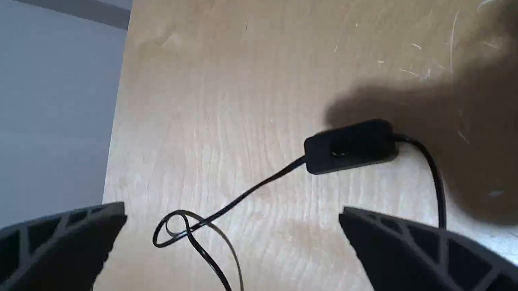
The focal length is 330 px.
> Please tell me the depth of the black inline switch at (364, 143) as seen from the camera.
19.7 centimeters
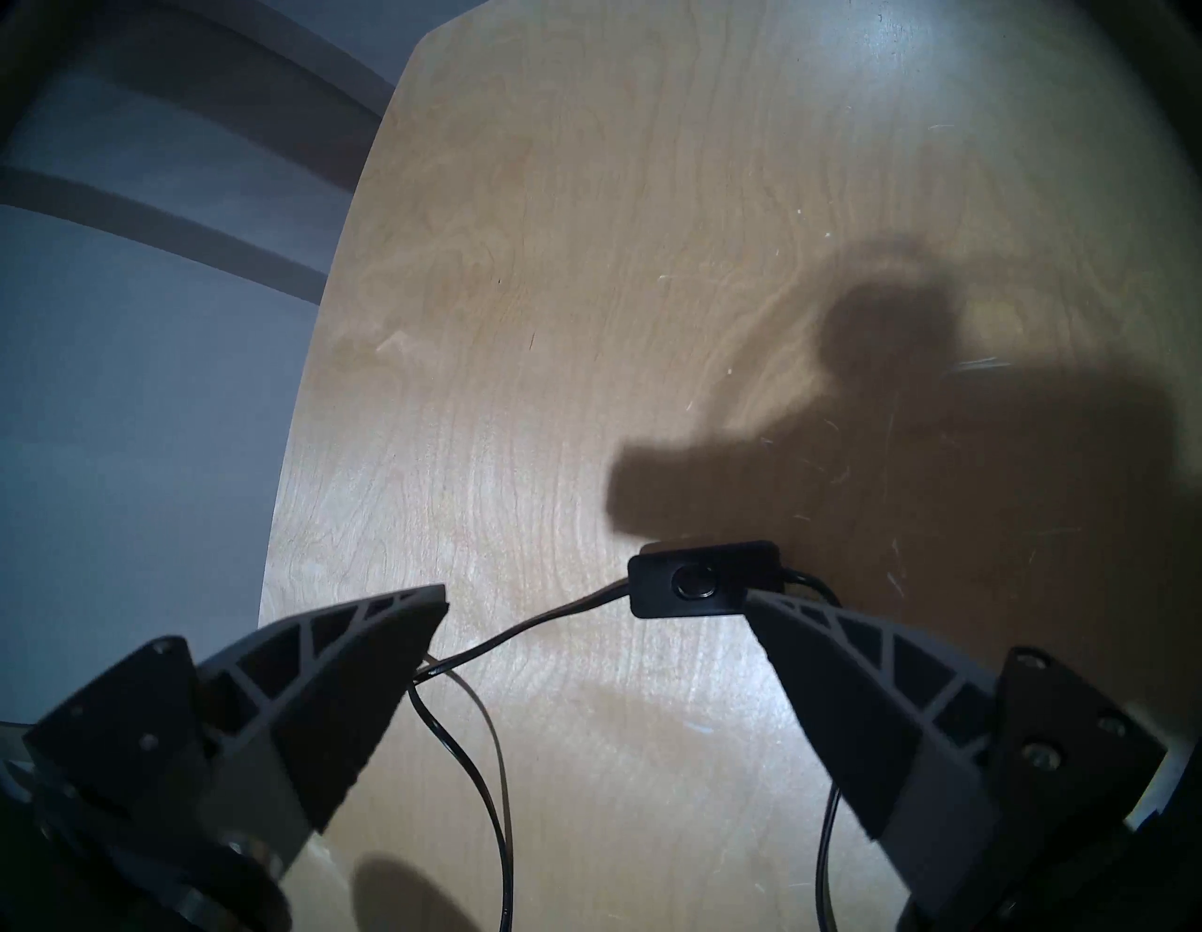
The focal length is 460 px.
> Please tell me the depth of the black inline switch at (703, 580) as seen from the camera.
16.8 centimeters
